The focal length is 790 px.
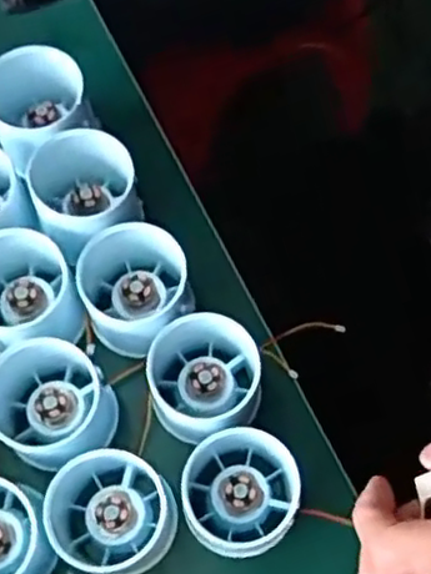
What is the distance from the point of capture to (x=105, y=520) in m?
0.35

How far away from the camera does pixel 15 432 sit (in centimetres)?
39.4

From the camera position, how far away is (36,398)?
1.252 ft

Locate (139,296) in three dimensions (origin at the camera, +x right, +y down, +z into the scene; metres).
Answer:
(-0.037, 0.005, 0.395)

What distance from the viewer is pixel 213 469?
1.272 feet

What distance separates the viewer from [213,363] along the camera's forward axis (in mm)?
388

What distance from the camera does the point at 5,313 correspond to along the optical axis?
0.40 metres

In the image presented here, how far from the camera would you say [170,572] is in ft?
1.23

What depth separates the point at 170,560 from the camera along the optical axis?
0.38 m

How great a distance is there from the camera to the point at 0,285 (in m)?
0.42

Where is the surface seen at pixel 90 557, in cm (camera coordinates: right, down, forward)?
(-5.9, 12.8, 37.4)
